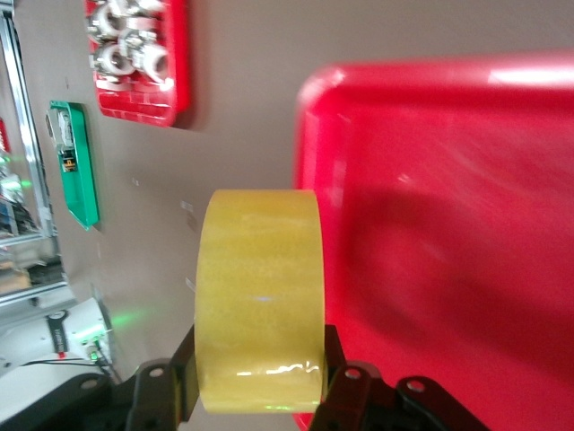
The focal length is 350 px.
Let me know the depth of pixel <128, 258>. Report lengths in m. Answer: 0.78m
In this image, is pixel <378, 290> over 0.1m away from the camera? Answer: Yes
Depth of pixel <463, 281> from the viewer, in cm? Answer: 22cm
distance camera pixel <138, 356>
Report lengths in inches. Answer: 35in
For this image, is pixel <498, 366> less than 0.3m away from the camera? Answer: Yes
